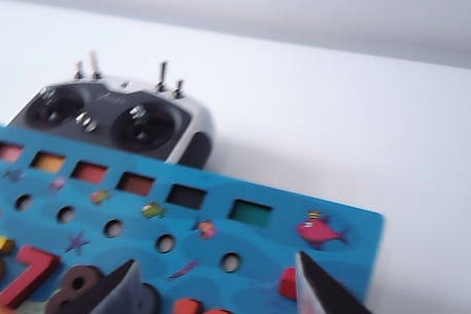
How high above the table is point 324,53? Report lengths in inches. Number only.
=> 0.0
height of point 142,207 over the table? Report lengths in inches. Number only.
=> 2.3
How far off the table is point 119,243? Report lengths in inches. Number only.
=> 1.9
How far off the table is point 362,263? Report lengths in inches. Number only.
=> 2.2
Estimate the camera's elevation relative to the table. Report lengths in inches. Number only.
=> 11.0
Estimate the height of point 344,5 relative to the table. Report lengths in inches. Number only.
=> 1.7
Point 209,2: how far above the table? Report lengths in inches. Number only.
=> 1.0
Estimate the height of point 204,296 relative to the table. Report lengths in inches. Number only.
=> 1.7
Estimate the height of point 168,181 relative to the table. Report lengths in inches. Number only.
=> 2.5
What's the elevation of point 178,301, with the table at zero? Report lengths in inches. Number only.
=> 1.9
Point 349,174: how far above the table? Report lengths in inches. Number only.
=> 0.0
